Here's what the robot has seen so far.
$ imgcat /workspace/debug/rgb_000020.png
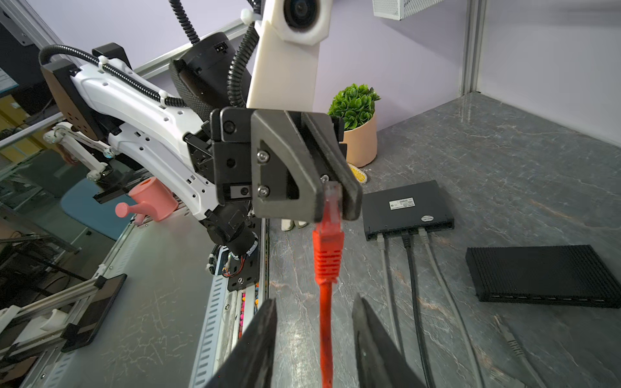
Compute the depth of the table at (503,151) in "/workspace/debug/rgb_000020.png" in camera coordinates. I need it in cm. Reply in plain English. It's roughly 48.2 cm from the lens.
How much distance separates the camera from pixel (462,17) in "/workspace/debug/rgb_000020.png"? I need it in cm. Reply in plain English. About 61.6 cm.
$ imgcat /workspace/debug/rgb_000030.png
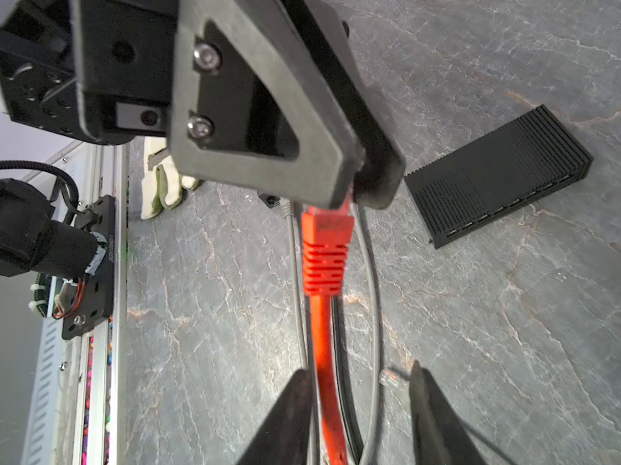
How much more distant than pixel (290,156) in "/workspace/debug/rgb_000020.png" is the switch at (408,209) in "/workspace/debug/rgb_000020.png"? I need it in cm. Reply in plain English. 32.5 cm behind.
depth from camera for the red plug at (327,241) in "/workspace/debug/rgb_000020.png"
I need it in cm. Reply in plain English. Estimated at 9.7 cm.
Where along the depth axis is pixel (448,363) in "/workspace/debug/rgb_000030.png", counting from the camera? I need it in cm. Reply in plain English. Its depth is about 23.4 cm.
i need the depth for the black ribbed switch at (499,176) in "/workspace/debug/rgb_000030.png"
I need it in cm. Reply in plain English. The camera is 23.9 cm from the black ribbed switch at (499,176) in "/workspace/debug/rgb_000030.png".
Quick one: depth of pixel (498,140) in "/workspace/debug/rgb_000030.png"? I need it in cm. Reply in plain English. Roughly 25.0 cm.
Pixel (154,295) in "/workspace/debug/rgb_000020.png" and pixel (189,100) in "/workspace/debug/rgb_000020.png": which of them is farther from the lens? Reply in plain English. Probably pixel (154,295) in "/workspace/debug/rgb_000020.png".
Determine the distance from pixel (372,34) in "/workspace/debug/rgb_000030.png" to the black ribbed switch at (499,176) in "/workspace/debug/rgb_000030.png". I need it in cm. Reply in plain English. Best guess: 29.1 cm.
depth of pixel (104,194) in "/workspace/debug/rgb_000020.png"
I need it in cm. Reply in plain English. 101.0 cm.
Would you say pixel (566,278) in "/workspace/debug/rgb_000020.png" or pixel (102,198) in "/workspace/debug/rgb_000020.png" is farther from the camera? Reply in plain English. I'd go with pixel (102,198) in "/workspace/debug/rgb_000020.png".
